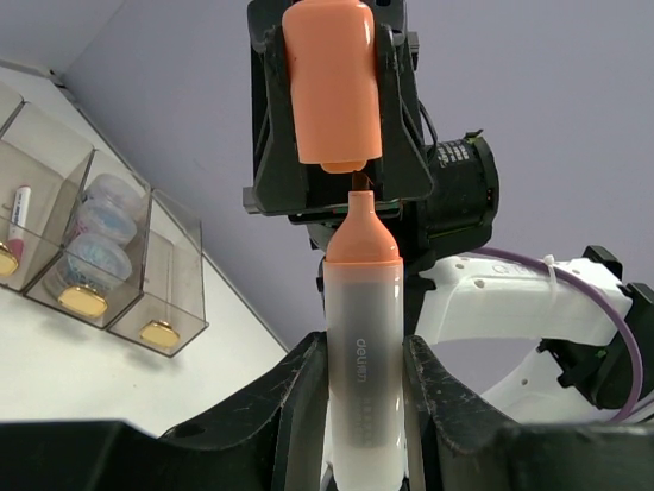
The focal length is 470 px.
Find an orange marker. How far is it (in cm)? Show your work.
Position in the image: (363, 272)
Edges: (327, 336), (402, 335)
Span in pixels = sqrt((402 - 327)**2 + (336 - 335)**2) = 75 px
Real span ~ 2.3 cm
Depth = focal length * real span / span in pixels = 470 * 2.3 / 75 = 14.4 cm
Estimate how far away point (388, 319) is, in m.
0.140
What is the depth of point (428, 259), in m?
0.313
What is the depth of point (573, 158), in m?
0.679
